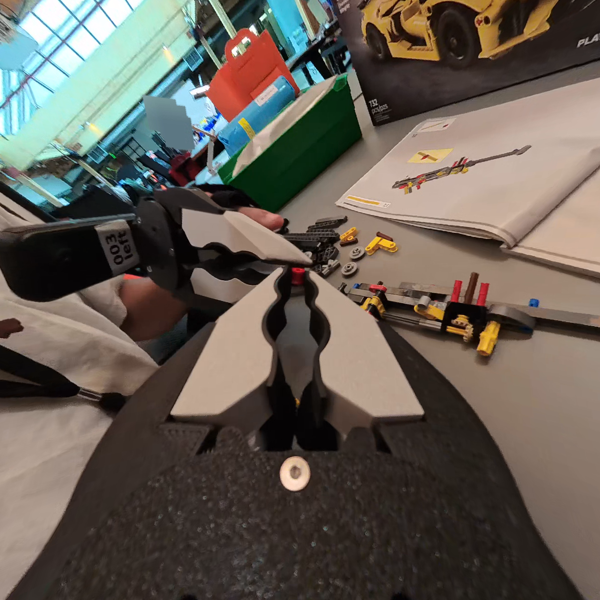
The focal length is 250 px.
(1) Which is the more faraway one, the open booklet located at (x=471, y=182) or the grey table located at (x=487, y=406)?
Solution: The open booklet, it's more distant.
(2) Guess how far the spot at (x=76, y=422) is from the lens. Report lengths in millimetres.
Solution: About 191 millimetres from the camera.
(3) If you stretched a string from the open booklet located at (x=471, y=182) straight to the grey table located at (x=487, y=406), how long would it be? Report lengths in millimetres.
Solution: Straight line: 218 millimetres.
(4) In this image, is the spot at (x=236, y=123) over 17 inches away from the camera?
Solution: yes
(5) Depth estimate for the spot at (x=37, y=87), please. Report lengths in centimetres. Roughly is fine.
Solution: Approximately 444 centimetres.
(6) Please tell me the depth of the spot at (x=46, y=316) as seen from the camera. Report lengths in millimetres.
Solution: 228 millimetres from the camera.
